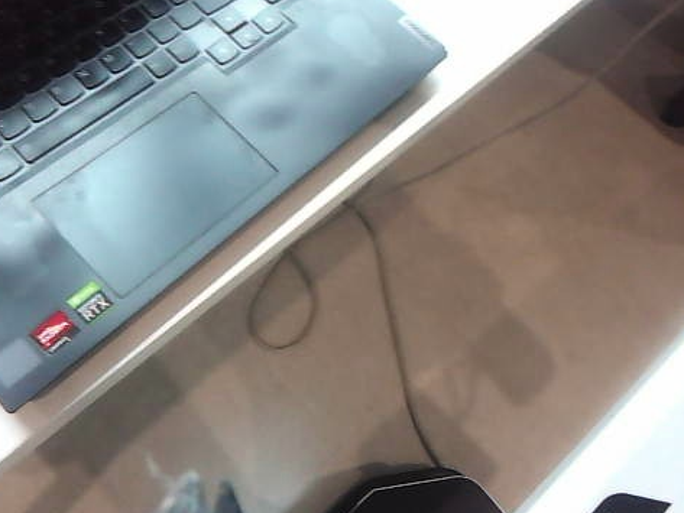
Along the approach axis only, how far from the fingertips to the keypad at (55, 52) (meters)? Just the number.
0.344

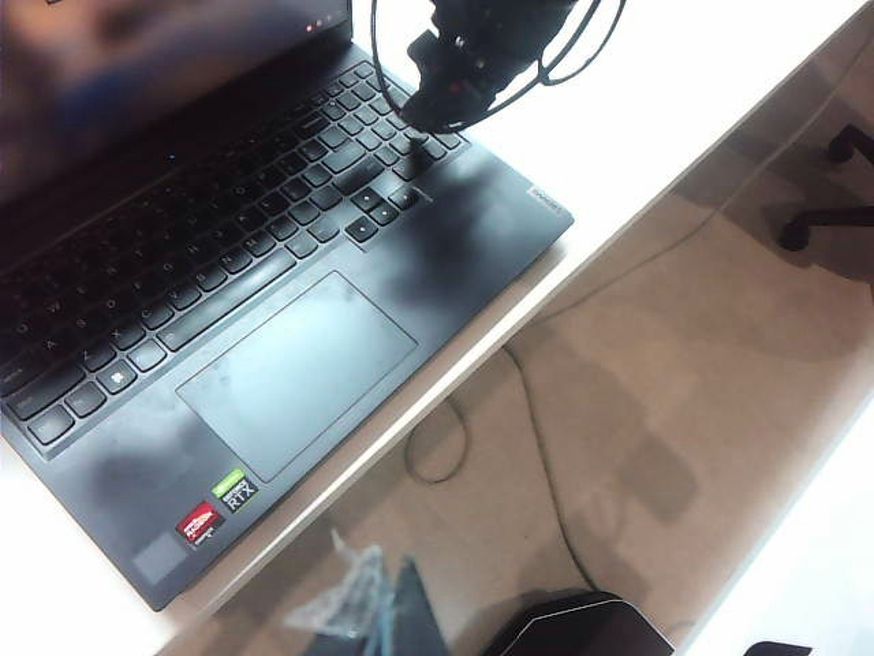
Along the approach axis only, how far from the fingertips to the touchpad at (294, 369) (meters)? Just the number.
0.243

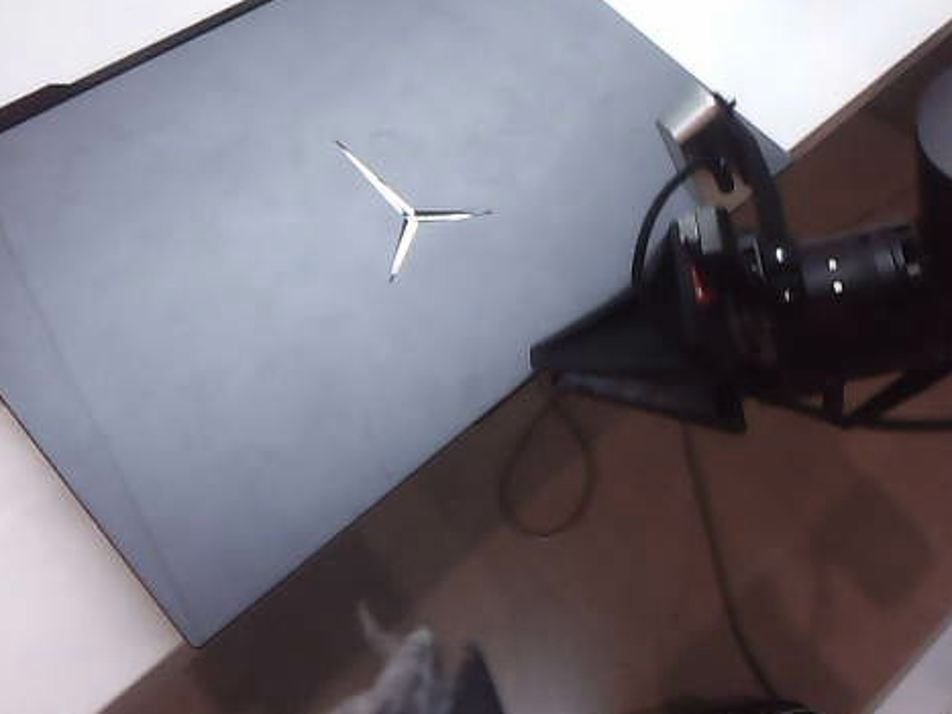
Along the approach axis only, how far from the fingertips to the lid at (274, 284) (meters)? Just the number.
0.296

